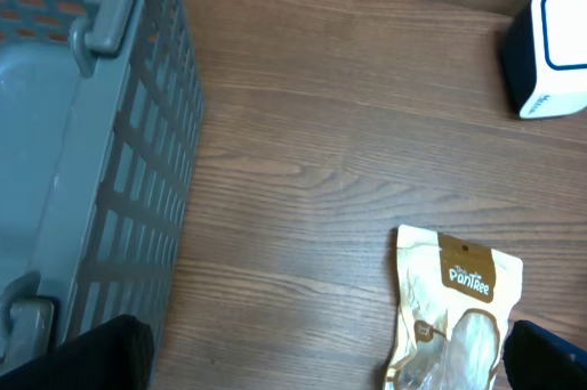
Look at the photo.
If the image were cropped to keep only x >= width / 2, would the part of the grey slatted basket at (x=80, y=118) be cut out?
yes
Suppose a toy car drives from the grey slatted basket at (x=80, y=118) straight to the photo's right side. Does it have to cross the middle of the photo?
yes
